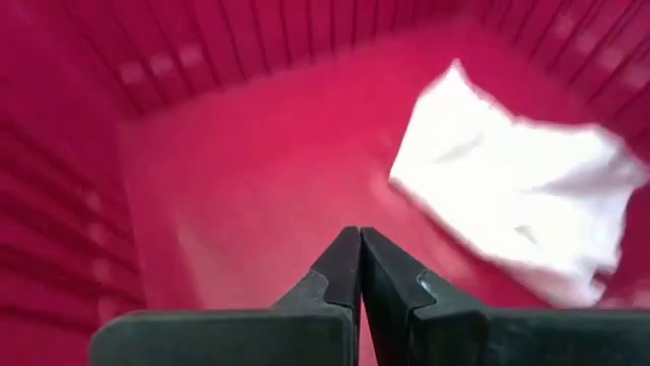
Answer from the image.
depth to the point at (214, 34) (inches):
11.3
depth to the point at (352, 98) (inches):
13.4
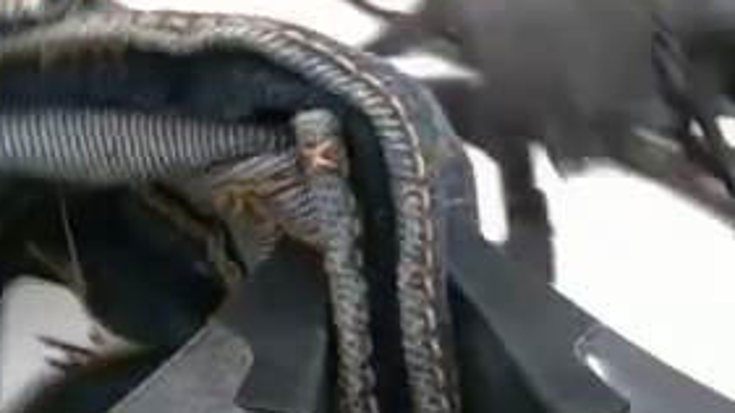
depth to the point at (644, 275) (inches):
30.2
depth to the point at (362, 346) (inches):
3.4
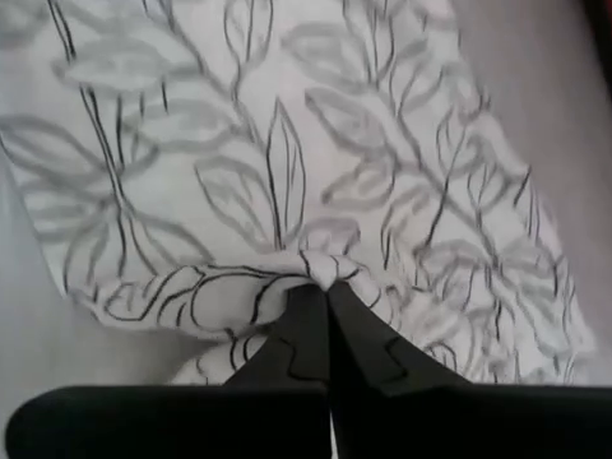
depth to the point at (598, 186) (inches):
11.4
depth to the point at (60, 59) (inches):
5.9
